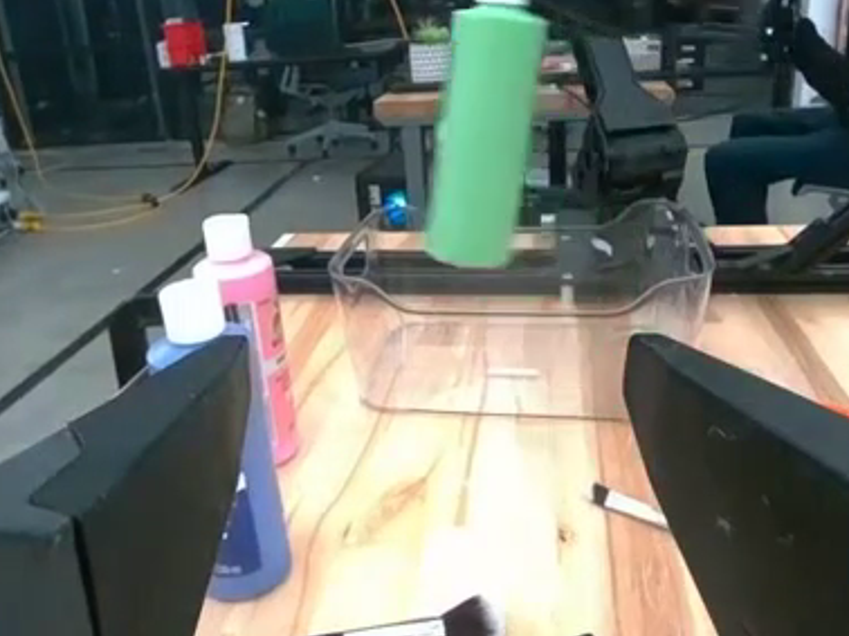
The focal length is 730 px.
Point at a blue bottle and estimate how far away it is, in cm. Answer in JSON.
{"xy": [252, 567], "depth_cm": 36.0}
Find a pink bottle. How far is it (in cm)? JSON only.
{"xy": [236, 266], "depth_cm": 43.4}
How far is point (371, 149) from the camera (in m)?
4.739
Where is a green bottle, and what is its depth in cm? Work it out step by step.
Location: (501, 34)
Endpoints: (442, 105), (531, 119)
Apparent size = sqrt((531 - 442)^2 + (119 - 105)^2) = 90 px
True size: about 4.8 cm
Depth = focal length * true size / apparent size = 730 * 4.8 / 90 = 38.9 cm
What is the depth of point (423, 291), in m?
0.702
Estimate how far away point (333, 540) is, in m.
0.401
